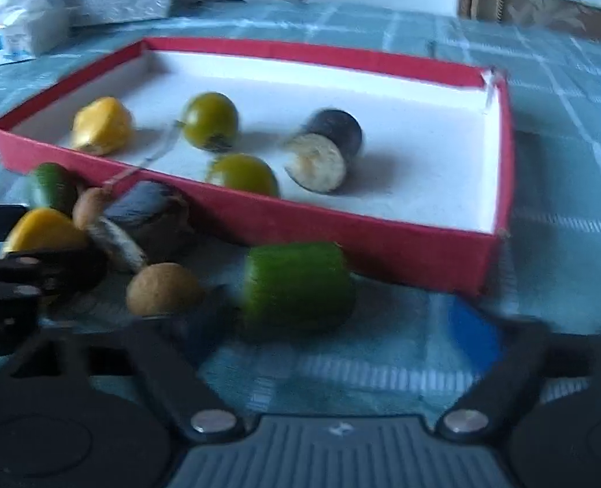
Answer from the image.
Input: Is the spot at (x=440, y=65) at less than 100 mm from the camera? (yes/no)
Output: No
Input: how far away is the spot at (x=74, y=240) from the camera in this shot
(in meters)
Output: 0.167 m
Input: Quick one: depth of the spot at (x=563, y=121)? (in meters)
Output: 0.293 m
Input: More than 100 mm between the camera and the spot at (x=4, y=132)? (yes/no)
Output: Yes
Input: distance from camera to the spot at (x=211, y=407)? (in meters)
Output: 0.065 m
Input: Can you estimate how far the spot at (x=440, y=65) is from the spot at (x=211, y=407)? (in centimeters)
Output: 29.3 cm
